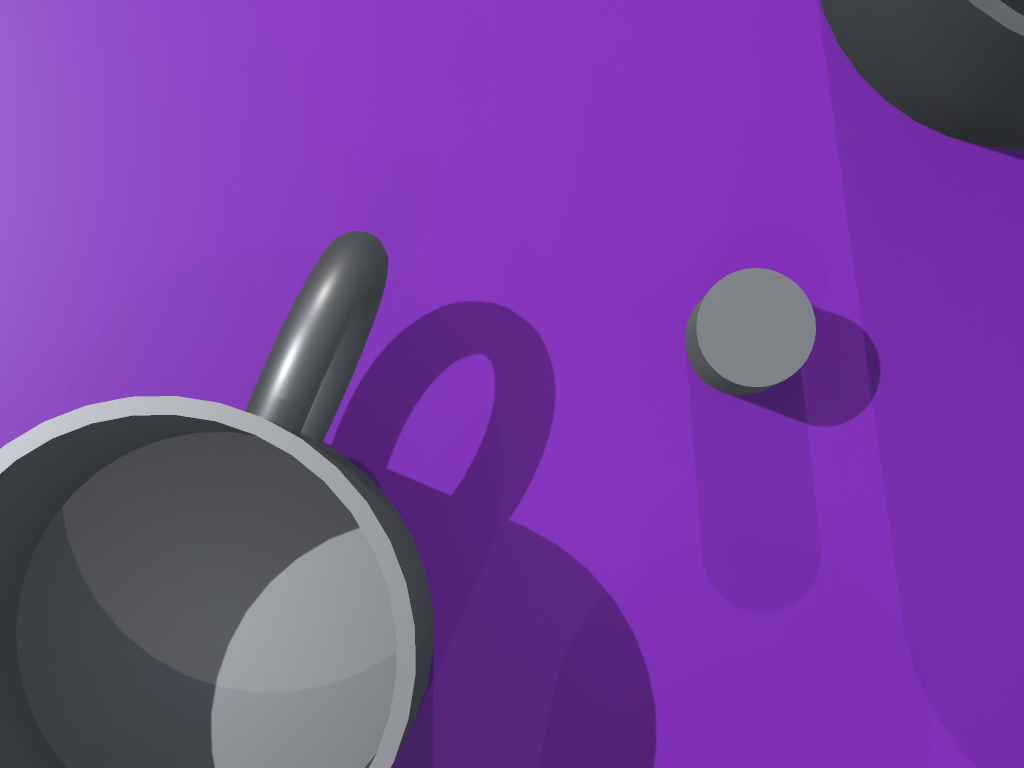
<question>If I'm looking through this camera, how far away is the cap seen at (x=750, y=331)?</question>
<answer>Approx. 16.5 in.</answer>
<question>Along the viewing direction, how far away is the mug seen at (x=214, y=569)?</question>
<answer>Approx. 17.3 in.</answer>
<question>distance from the mug seen at (x=214, y=569) to the point at (x=493, y=73)?</question>
<answer>Approx. 4.3 in.</answer>
<question>Distance of the point at (x=291, y=506) from the lens?</question>
<answer>Approx. 17.4 in.</answer>
<question>How far does the camera sit from the point at (x=493, y=73)?</question>
<answer>Approx. 17.7 in.</answer>
<question>What's the depth to the point at (x=881, y=27)?</question>
<answer>Approx. 16.3 in.</answer>
<question>please estimate depth for the point at (x=728, y=487)</question>
<answer>Approx. 17.5 in.</answer>
